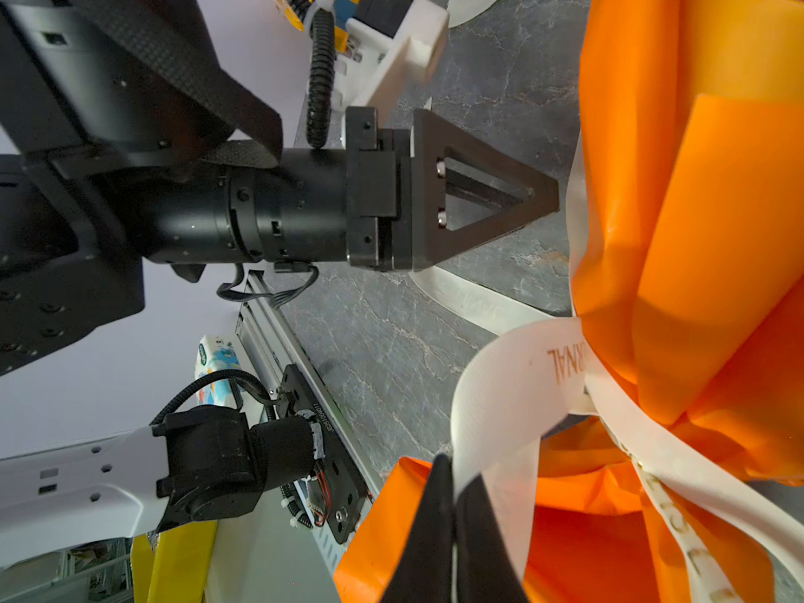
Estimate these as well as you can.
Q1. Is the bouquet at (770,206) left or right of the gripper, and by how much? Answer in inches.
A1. Right by 2.7 in.

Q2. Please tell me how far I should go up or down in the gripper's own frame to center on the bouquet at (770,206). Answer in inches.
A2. Up by 2.5 in.

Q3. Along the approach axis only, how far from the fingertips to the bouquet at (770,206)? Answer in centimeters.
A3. 1.2 cm.

